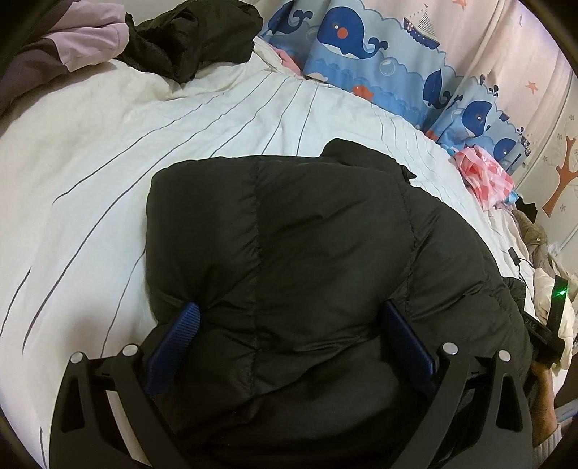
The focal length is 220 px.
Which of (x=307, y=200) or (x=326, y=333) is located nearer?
(x=326, y=333)

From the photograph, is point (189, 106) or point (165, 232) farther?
point (189, 106)

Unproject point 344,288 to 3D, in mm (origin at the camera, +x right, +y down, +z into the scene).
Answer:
(29, 26, 114)

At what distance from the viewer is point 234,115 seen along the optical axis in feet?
1.201

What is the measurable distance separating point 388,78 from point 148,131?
3.159ft

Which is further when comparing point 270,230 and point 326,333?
point 270,230

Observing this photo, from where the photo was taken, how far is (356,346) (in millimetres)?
107

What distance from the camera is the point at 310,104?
1.727ft

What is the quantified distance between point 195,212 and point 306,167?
7.8 centimetres

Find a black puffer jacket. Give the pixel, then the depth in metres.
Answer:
(310, 260), 0.121 metres

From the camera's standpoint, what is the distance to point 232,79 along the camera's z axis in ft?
1.561

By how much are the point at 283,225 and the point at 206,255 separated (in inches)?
1.90

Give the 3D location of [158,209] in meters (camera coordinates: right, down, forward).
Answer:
(-0.088, -0.020, 0.128)

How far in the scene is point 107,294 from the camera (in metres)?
0.100

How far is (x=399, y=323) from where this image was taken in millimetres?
92

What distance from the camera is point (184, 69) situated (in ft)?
0.988

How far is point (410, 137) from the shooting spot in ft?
2.131

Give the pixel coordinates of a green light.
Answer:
(559, 292)

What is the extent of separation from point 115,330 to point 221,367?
6.9 cm
